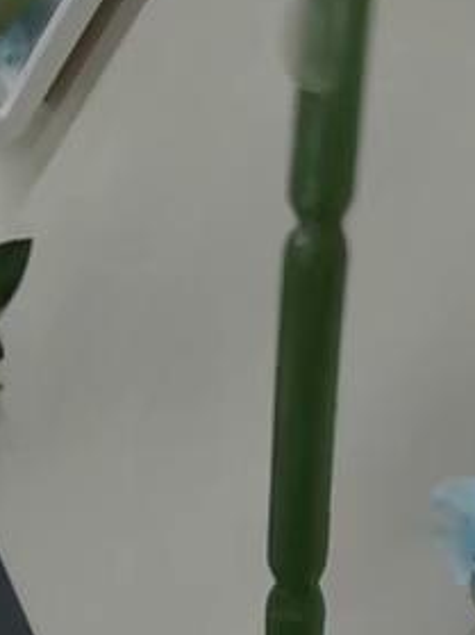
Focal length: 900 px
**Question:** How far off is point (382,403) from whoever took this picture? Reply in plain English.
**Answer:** The camera is 42.5 centimetres from point (382,403).

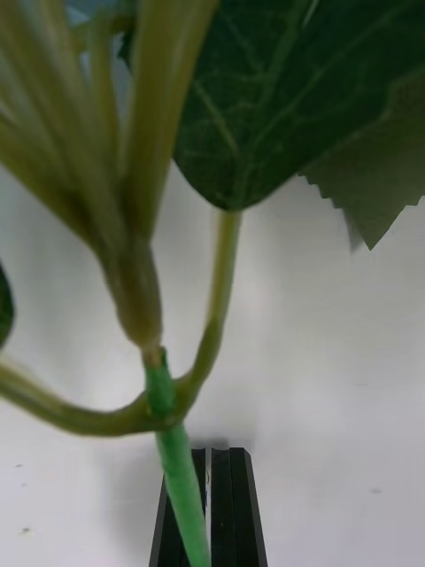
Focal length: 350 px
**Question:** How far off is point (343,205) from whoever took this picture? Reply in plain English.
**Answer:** The camera is 8.7 centimetres from point (343,205).

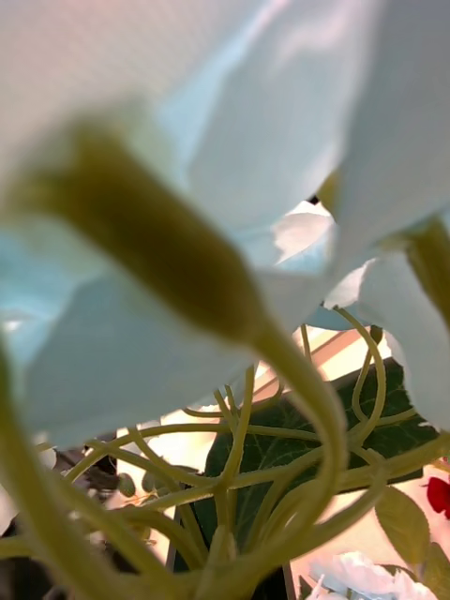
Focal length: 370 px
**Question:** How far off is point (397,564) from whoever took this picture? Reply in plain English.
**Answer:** The camera is 34.0 centimetres from point (397,564).

